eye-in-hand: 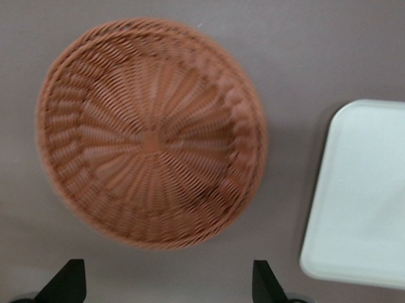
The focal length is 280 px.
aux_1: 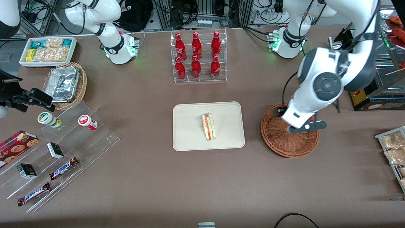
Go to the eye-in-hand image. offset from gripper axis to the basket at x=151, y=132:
4cm left, 7cm up
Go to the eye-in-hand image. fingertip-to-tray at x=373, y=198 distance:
35cm
